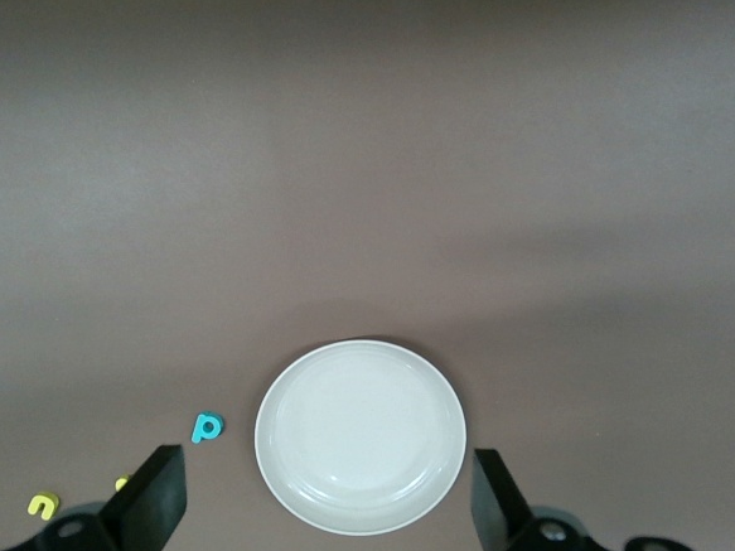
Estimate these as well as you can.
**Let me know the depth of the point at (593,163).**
17.4 inches

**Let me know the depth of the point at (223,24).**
16.5 inches

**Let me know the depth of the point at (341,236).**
17.7 inches

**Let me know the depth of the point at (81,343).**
18.2 inches

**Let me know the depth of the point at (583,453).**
19.1 inches

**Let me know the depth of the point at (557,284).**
18.0 inches

